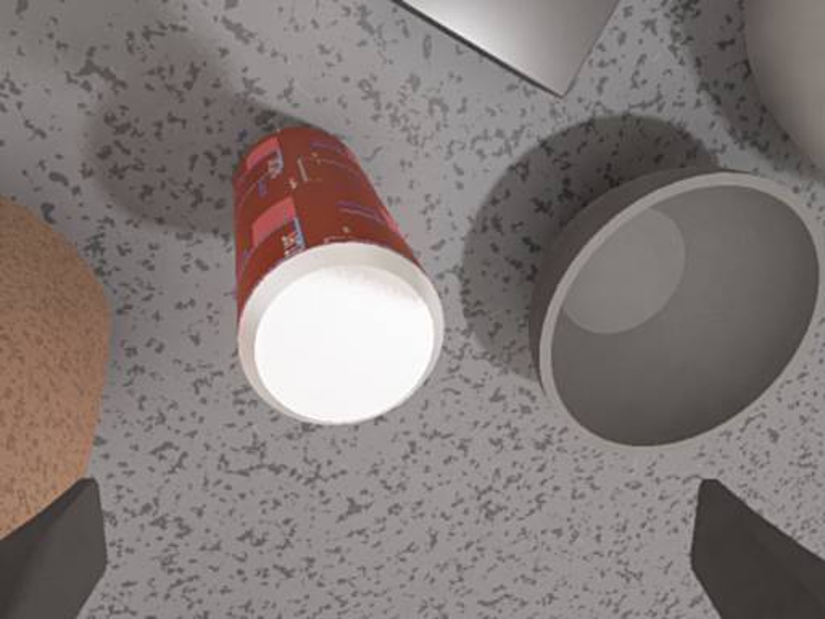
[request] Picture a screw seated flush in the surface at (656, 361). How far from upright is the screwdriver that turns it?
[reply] 55°
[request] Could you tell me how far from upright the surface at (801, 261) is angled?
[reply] 8°
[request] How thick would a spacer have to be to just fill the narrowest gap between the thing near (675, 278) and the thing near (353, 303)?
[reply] 2.6 inches
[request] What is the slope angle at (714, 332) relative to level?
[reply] 59°
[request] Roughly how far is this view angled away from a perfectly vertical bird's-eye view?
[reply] 30°
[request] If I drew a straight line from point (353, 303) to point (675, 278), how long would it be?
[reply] 9.0 inches
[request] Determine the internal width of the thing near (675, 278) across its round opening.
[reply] 4.8 inches
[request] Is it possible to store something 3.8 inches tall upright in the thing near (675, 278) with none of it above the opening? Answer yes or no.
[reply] no
